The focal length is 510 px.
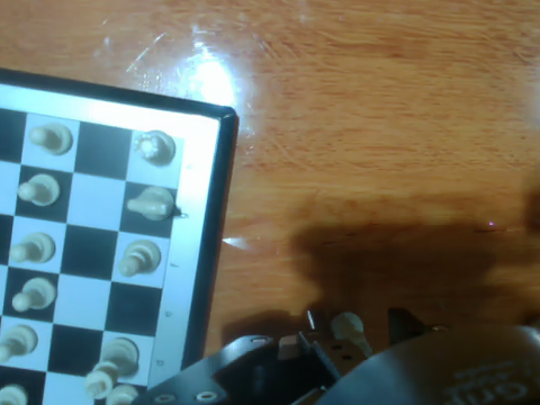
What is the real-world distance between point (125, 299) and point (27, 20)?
5.20 inches

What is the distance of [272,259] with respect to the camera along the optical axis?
0.240 metres

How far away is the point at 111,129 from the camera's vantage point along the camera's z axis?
0.719 feet

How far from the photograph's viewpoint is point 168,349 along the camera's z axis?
0.227 m

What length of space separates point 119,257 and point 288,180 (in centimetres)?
8.3

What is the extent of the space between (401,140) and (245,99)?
7.5 cm

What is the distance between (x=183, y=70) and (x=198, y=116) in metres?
0.028

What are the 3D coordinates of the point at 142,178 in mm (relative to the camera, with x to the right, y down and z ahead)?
(-55, -10, 221)

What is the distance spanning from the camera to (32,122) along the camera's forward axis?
0.715 feet

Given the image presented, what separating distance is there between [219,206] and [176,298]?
4.5cm

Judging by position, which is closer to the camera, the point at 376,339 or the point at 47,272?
the point at 47,272

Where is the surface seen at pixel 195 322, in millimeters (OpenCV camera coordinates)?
(-34, 54, 228)

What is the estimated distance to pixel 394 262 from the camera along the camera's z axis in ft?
0.793

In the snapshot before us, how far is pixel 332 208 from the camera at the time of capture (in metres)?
0.239

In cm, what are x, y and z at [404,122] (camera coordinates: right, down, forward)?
(6.3, -3.8, 23.8)

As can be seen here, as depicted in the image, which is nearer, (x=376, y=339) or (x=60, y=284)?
(x=60, y=284)

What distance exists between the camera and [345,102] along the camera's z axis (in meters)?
0.236

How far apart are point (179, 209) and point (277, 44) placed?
88 mm

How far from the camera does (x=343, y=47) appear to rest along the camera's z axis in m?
0.235

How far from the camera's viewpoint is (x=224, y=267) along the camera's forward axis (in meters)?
0.239
